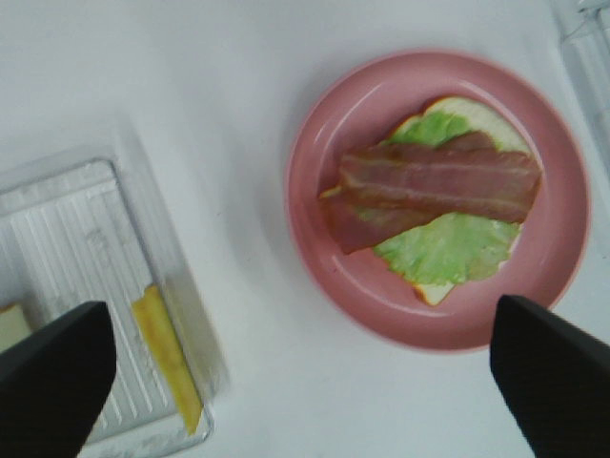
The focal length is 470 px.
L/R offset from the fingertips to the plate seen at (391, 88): Right 66 mm.
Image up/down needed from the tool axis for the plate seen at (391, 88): Up.
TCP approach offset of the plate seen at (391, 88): 241 mm.
